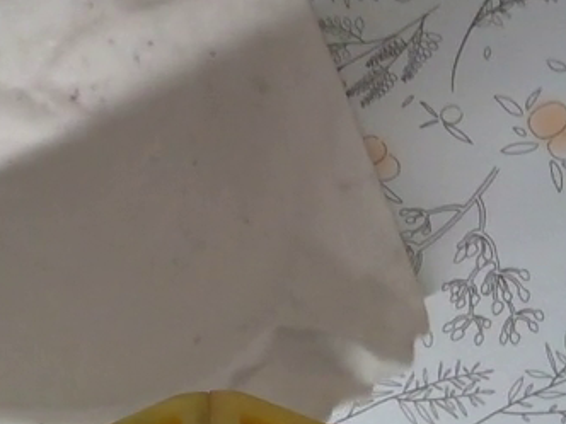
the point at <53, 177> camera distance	25.5 cm
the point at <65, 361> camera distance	25.3 cm
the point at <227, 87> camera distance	24.4 cm
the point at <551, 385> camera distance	22.9 cm
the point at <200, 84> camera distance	24.6 cm
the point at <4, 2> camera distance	25.8 cm
